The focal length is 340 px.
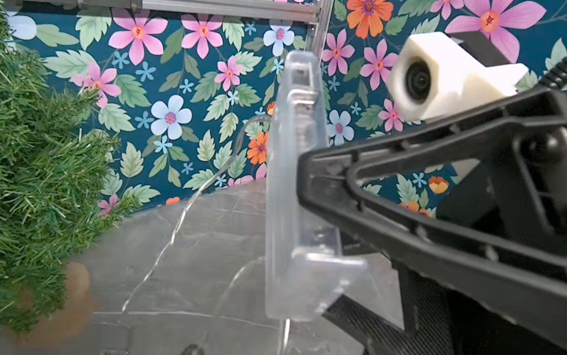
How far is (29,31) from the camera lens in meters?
0.504

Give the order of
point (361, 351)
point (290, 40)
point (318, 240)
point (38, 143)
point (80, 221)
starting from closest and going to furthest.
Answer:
point (318, 240) < point (38, 143) < point (80, 221) < point (361, 351) < point (290, 40)

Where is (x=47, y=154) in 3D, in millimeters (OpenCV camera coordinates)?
(-242, -22, 356)

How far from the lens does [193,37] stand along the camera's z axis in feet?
2.151

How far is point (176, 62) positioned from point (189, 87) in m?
0.057

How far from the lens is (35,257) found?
0.378 metres

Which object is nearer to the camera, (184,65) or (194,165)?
(184,65)

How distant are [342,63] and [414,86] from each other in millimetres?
647

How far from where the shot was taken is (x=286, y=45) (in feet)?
2.597

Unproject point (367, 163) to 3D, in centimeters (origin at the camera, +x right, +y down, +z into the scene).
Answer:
(2.5, -0.4, 10.1)

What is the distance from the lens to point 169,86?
0.673 m

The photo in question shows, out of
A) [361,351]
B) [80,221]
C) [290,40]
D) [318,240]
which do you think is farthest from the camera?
[290,40]

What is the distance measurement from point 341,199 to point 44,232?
15.06 inches

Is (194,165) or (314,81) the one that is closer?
(314,81)

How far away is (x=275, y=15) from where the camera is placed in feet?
2.289

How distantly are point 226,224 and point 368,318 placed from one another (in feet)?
2.065

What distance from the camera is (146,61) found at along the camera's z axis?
62.6cm

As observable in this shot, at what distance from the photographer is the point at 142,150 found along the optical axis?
703 millimetres

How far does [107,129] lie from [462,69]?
2.083 ft

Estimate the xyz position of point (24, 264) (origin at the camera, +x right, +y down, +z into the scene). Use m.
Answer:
(-0.277, 0.087, 0.375)

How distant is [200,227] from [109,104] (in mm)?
281

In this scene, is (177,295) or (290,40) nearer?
(177,295)

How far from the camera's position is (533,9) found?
1.641 ft
